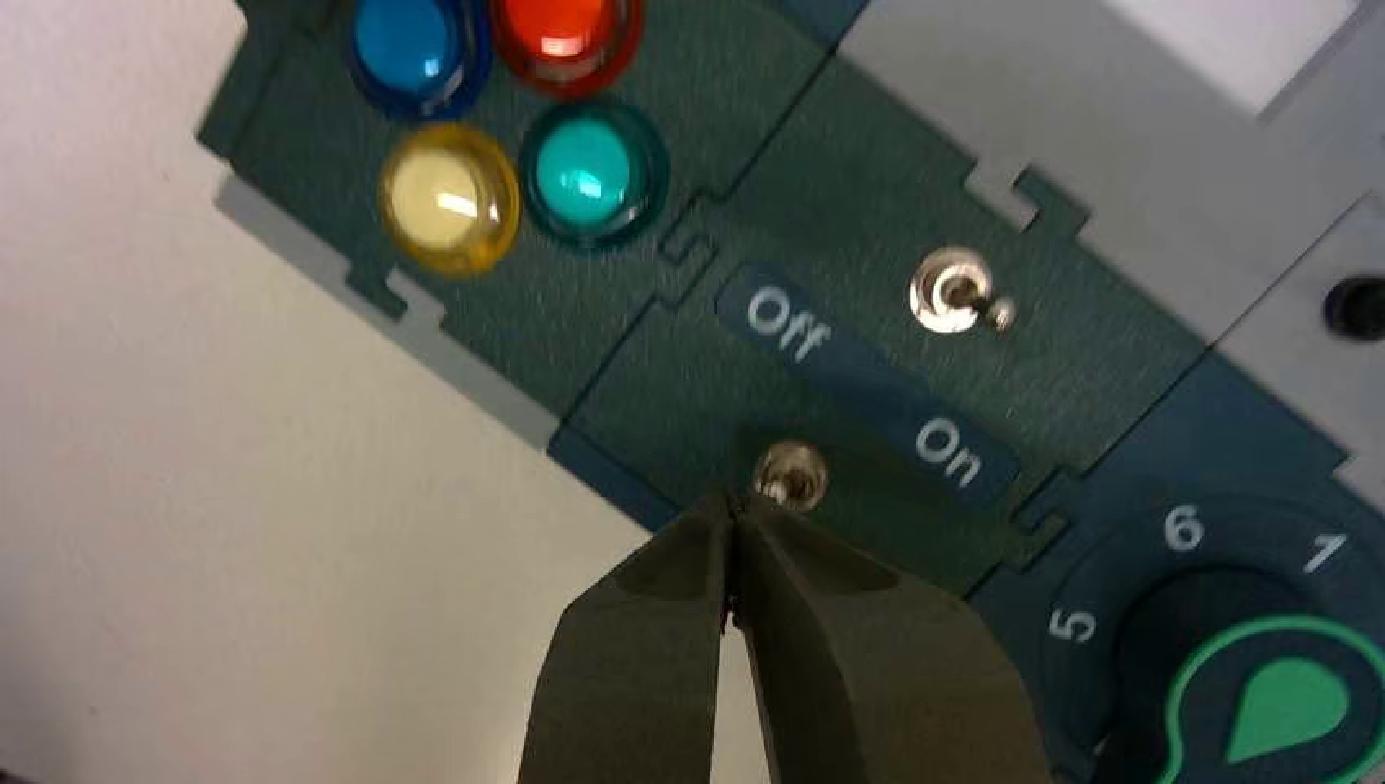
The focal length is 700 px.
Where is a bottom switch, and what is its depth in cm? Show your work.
Location: (791, 476)
Opposite edges: (759, 457), (825, 490)
Size in the image = √((825 - 759)² + (490 - 457)²) = 74 px
True size ≈ 1.7 cm
Depth = focal length · true size / size in the image = 700 · 1.7 / 74 = 16.1 cm
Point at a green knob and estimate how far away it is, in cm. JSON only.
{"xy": [1281, 701], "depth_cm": 13.7}
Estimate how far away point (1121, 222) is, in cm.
14.2
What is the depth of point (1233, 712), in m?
0.14
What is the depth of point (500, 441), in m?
0.27
